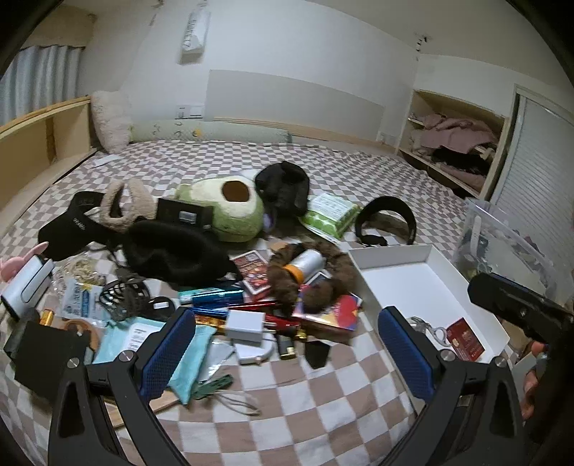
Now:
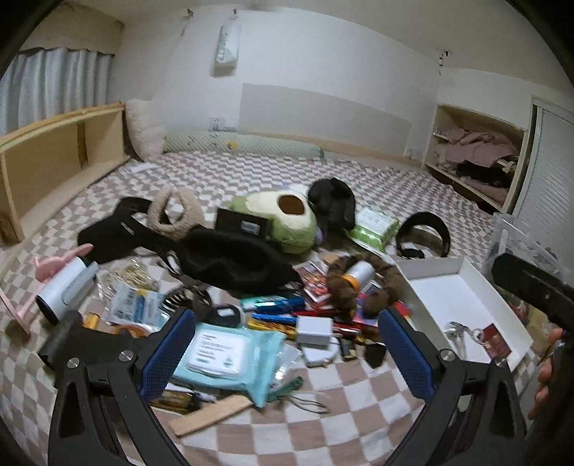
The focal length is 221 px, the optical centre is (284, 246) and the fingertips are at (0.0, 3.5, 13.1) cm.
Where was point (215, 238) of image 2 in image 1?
[153, 230]
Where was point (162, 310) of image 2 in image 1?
[100, 304]
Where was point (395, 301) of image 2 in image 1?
[343, 293]
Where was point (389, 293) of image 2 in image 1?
[332, 285]
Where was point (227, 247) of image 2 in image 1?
[165, 238]
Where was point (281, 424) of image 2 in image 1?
[209, 423]
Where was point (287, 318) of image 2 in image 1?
[221, 311]
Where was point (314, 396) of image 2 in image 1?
[244, 397]
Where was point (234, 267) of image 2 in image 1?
[171, 258]
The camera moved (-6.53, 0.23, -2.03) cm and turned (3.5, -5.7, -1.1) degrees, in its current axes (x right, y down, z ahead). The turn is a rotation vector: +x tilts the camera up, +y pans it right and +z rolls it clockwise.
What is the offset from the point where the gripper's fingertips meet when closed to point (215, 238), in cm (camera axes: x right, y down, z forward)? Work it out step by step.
In image 1: (153, 230)
Lens distortion: too large to triangulate
Estimated depth ~ 36.0 cm
Right of the camera ~ -11.8 cm
Down from the camera ~ -1.2 cm
From the fingertips = (right, down, depth) - fingertips = (-11.8, -1.2, 36.0) - (0.0, 3.5, 13.1) = (-11.8, -4.7, 22.9) cm
If I closed now, would that point be between the fingertips? no
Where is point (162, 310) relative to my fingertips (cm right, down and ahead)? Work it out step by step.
In image 1: (100, 304)
Lens distortion: too large to triangulate
Estimated depth ~ 24.6 cm
Right of the camera ~ -15.8 cm
Down from the camera ~ 8.3 cm
From the fingertips = (right, down, depth) - fingertips = (-15.8, 8.3, 24.6) - (0.0, 3.5, 13.1) = (-15.8, 4.8, 11.5) cm
If I closed now, would that point be between the fingertips? no
